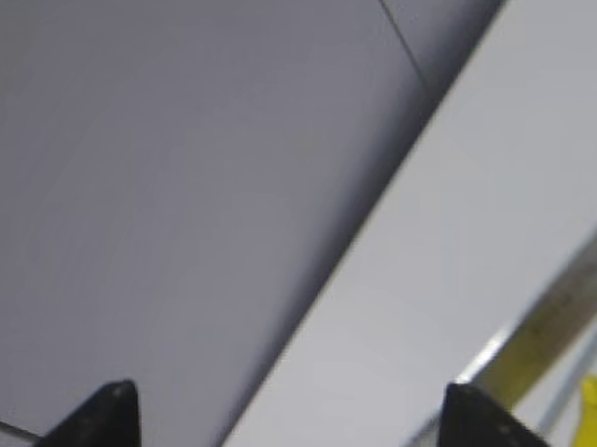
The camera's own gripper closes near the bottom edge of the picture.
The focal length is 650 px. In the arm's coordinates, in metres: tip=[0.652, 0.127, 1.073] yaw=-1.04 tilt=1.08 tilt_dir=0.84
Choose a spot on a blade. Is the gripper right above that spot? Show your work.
Blade: pixel (514, 360)
Going straight down, the gripper lands: below the image
Gap right in the image ~ 0.005 m
Gap up in the image ~ 0.143 m
Image right, in the arm's axes = (cos(yaw), sin(yaw)) = (cos(-1.04), sin(-1.04)) = (0.506, -0.862)
Image up, in the arm's axes = (-sin(yaw), cos(yaw)) = (0.862, 0.506)
Move = gap right * image right + gap up * image up = 0.005 * (0.506, -0.862) + 0.143 * (0.862, 0.506) = (0.126, 0.068) m
Goal = tip + move = (0.652, 0.127) + (0.126, 0.068) = (0.778, 0.195) m
Distance to move = sqrt(0.126**2 + 0.068**2) = 0.143 m
Lined up (within 0.02 m)? 0.143 >= 0.02, so no
